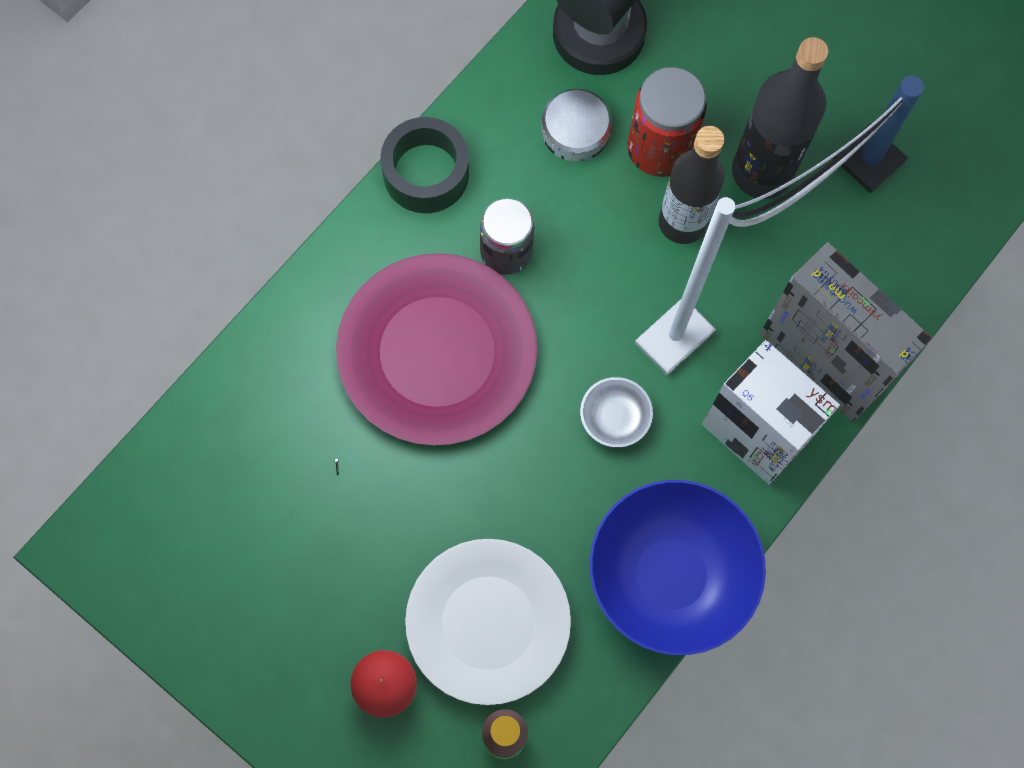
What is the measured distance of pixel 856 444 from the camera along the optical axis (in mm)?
2725

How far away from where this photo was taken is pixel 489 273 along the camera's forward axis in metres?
1.78

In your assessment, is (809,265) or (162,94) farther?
(162,94)

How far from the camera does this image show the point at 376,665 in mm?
1606

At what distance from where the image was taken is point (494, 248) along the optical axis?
172.3 centimetres

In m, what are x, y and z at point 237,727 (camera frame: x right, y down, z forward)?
(-0.302, 0.378, 1.647)

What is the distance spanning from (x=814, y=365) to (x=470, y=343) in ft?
1.31

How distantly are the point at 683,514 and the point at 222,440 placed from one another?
0.54 m

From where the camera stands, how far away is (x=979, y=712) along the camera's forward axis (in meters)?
2.60

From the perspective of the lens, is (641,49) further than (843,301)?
Yes

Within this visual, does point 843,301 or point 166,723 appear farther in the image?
point 166,723

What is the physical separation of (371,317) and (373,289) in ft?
0.11

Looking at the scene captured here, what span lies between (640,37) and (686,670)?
120.7cm

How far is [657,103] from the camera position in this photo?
1709 mm

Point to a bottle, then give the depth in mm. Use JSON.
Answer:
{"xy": [782, 124], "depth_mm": 1645}

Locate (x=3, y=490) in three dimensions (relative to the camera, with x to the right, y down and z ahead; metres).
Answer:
(-0.909, 0.190, 2.678)

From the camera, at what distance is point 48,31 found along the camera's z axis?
9.614 ft

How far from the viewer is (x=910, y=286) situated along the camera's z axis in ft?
5.91
